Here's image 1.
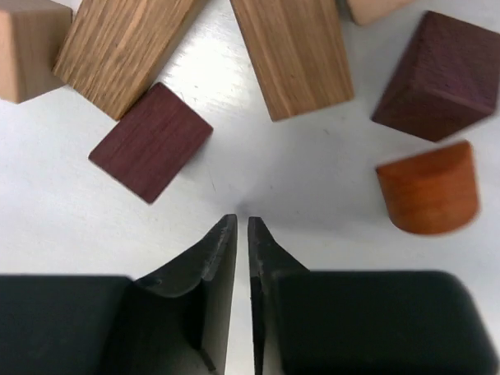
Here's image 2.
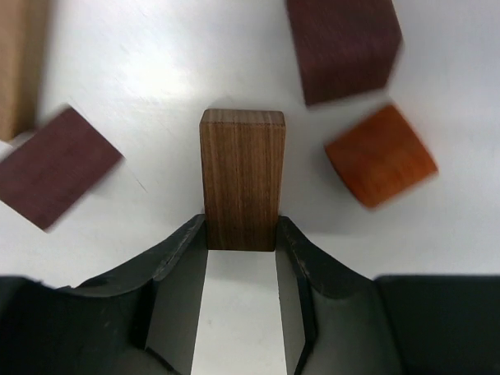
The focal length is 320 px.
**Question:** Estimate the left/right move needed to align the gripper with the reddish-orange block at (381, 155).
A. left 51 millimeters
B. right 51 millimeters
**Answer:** B.

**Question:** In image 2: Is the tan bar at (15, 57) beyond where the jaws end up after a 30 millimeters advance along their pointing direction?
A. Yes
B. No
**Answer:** B.

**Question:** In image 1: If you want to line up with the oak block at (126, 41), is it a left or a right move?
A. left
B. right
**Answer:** A.

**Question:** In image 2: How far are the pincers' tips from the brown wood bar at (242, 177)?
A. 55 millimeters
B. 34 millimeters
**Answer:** B.

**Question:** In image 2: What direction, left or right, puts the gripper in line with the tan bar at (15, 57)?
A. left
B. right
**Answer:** A.

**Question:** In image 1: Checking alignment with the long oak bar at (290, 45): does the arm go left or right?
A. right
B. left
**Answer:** A.

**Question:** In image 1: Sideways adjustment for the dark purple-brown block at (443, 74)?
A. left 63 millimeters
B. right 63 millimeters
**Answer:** B.

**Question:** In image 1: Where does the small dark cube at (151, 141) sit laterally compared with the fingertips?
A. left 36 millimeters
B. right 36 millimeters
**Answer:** A.

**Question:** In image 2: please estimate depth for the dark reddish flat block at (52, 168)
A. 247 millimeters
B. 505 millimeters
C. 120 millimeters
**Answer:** C.

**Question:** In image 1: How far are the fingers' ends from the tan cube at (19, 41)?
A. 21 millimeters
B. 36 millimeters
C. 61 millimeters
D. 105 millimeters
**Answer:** D.

